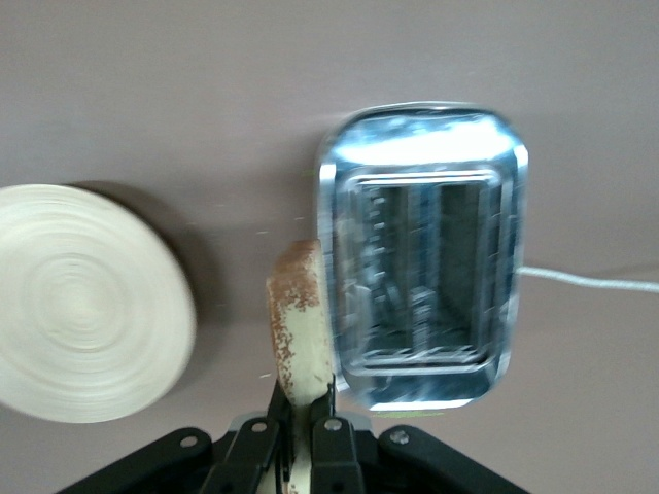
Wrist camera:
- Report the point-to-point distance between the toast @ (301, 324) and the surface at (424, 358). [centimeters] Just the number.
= 22.4
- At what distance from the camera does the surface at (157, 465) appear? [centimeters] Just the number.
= 9.8
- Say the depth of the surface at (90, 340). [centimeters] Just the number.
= 49.7
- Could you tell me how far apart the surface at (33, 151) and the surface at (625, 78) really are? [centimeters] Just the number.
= 67.4
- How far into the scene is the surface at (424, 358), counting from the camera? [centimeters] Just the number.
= 32.9
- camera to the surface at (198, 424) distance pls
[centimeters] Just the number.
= 54.6
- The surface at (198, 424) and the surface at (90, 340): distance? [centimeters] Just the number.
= 18.2
